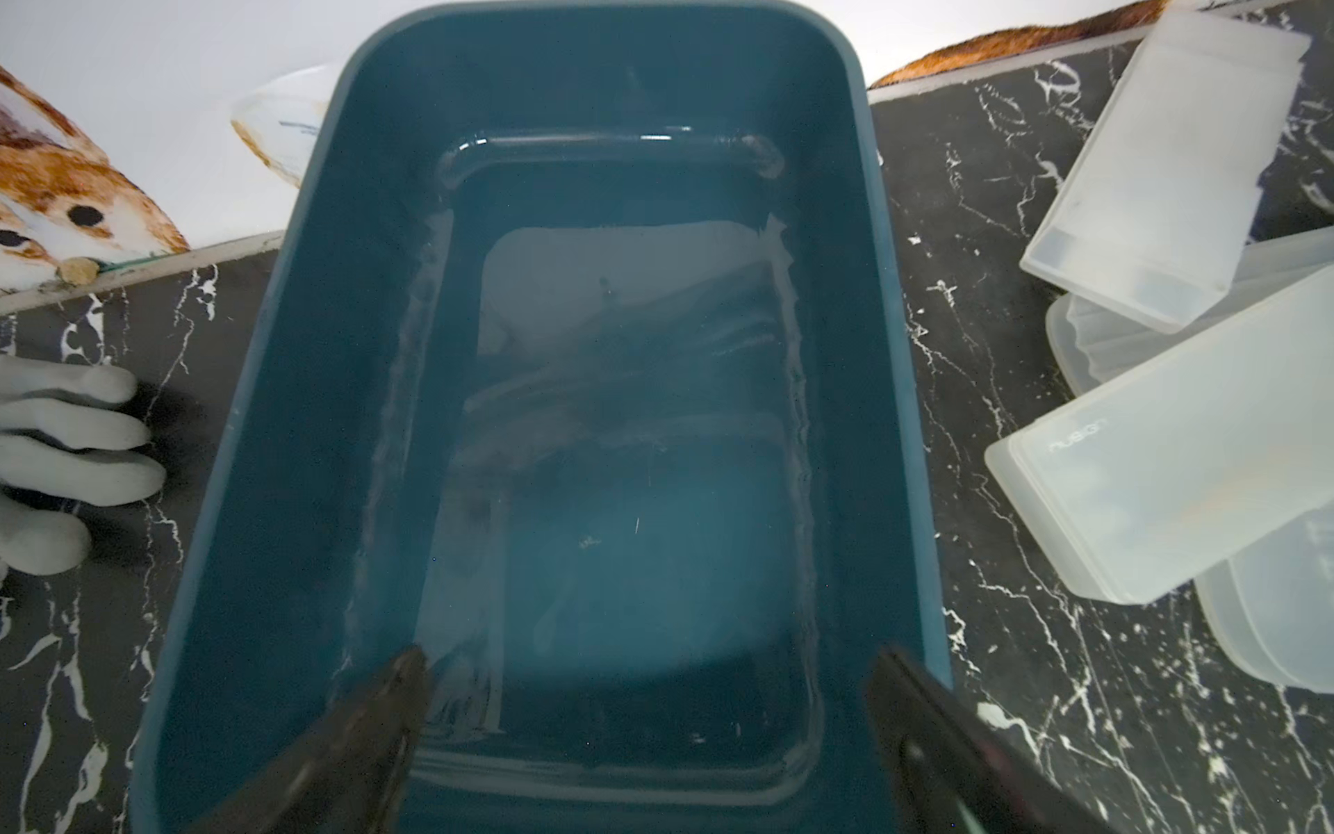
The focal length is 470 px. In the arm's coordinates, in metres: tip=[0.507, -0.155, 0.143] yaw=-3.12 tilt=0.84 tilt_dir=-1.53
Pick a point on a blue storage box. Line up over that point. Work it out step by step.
Blue storage box: at (572, 461)
Spot straight below the gripper: (659, 631)
Error right in the picture: about -0.043 m
Error up in the picture: about 0.074 m
Picture right, in the arm's axes = (cos(yaw), sin(yaw)) = (cos(-3.12), sin(-3.12)) = (-1.000, -0.022)
Picture up, in the arm's axes = (-sin(yaw), cos(yaw)) = (0.022, -1.000)
Move = error right * picture right + error up * picture up = -0.043 * (-1.000, -0.022) + 0.074 * (0.022, -1.000) = (0.045, -0.073) m
Target = tip + move = (0.507, -0.155) + (0.045, -0.073) = (0.552, -0.228) m
Length of the move = sqrt(0.045^2 + (-0.073)^2) = 0.086 m
Lined up before moving (within 0.02 m)? 0.086 >= 0.02, so no
